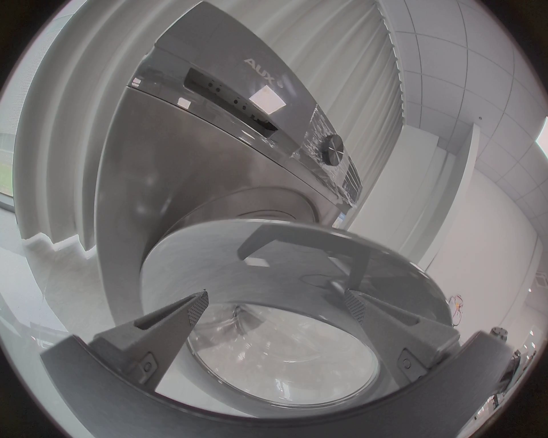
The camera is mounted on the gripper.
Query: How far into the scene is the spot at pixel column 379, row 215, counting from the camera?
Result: About 86.2 in from the camera.
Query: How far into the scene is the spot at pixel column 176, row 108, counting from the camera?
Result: About 4.0 in from the camera.
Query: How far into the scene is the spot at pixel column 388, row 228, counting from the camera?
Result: About 82.0 in from the camera.
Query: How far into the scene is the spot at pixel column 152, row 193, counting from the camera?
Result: About 5.2 in from the camera.
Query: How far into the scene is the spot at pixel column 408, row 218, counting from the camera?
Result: About 74.8 in from the camera.
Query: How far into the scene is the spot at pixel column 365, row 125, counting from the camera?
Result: About 45.3 in from the camera.
